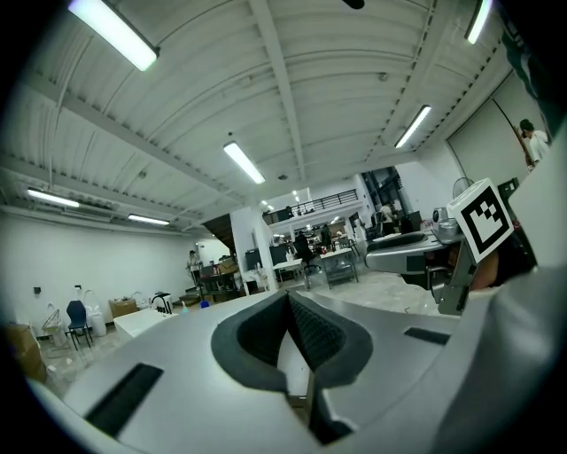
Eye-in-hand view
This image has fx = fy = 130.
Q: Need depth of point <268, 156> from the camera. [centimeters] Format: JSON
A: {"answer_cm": 242}
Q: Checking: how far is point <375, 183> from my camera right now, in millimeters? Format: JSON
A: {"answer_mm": 5205}
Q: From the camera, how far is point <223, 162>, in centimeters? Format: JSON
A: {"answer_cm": 223}
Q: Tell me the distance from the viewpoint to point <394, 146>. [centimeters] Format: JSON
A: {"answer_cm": 218}
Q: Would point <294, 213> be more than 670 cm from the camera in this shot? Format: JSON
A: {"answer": false}
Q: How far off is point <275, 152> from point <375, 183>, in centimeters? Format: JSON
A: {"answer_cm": 509}
